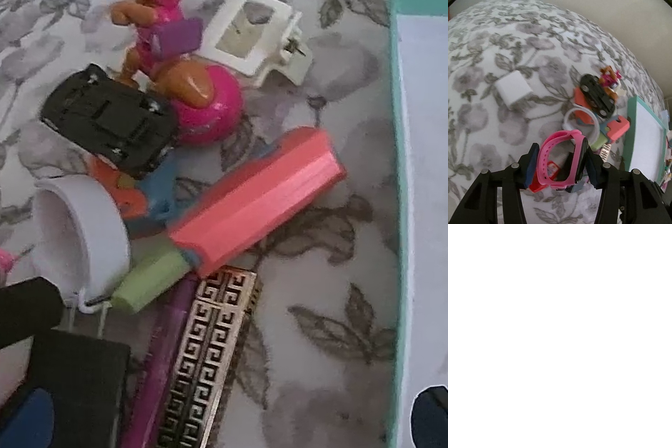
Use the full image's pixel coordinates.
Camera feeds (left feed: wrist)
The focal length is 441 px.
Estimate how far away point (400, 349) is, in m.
0.123
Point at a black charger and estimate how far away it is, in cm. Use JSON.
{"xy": [82, 392], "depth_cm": 14.8}
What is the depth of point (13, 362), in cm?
19.9
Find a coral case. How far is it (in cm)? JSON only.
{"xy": [257, 199], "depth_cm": 15.4}
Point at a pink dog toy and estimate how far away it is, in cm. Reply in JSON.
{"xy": [178, 70], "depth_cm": 16.9}
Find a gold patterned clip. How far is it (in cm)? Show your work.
Location: (203, 370)
Edges: (175, 358), (230, 376)
Size in the image = sqrt((230 - 175)^2 + (376 - 358)^2) = 58 px
Physical size: about 2.2 cm
Depth = focal length * physical size / size in the image = 441 * 2.2 / 58 = 16.7 cm
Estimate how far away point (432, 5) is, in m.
0.167
